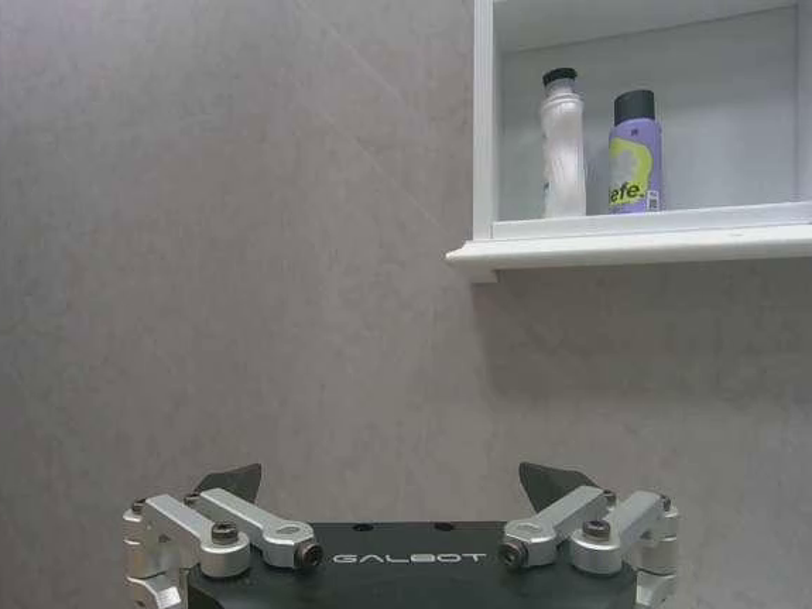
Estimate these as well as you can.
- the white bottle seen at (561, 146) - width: 36 mm
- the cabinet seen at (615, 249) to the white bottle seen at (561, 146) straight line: 122 mm
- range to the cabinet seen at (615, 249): 452 mm
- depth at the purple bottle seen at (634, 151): 492 mm
